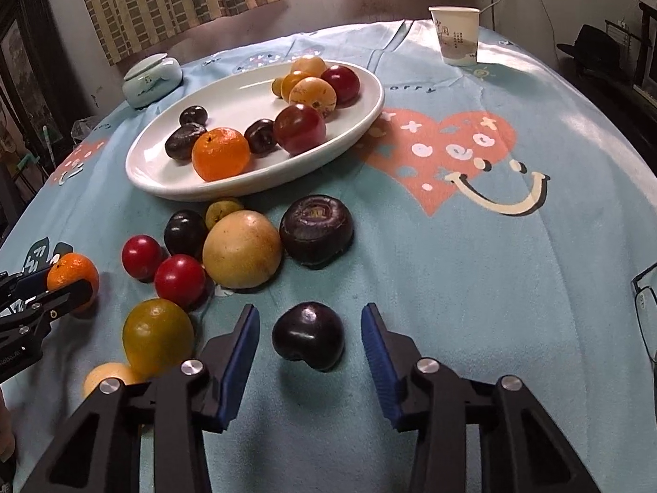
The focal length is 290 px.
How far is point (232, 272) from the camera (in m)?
0.146
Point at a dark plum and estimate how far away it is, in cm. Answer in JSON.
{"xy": [308, 342], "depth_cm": 11.5}
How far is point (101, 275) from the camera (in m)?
0.196
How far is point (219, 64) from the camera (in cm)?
49.5
